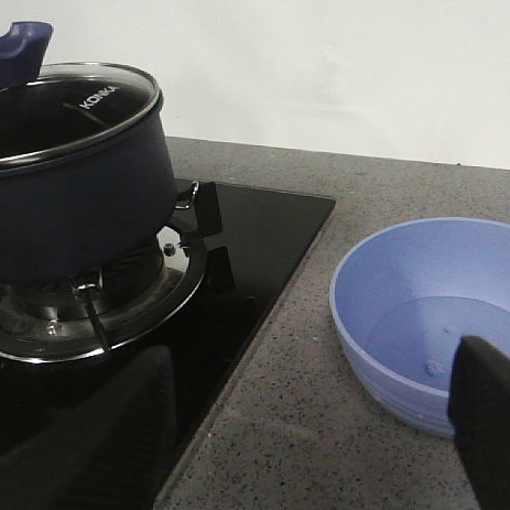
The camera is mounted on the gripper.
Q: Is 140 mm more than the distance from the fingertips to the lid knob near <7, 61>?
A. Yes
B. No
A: B
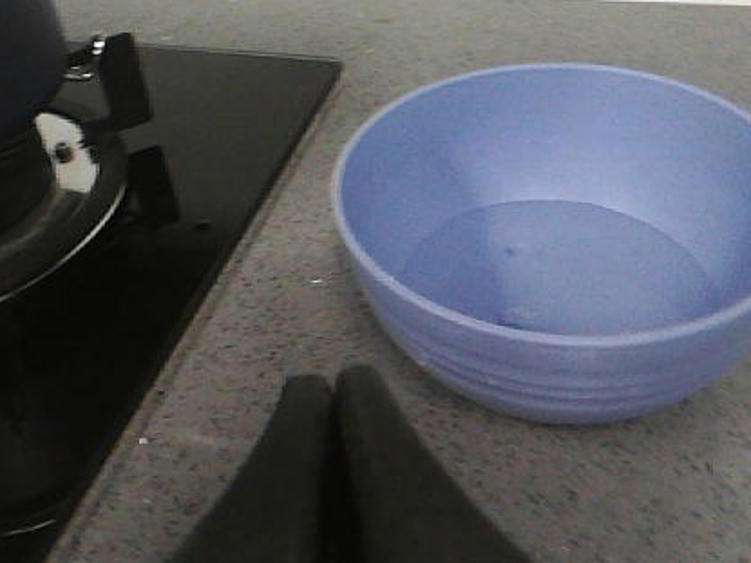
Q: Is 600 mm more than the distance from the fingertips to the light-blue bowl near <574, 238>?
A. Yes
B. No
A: A
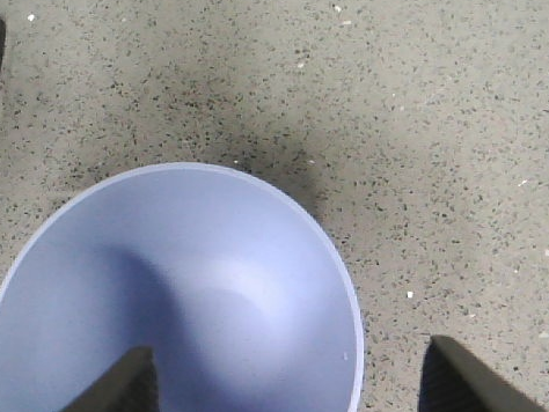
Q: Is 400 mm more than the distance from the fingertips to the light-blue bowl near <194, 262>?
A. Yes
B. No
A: A
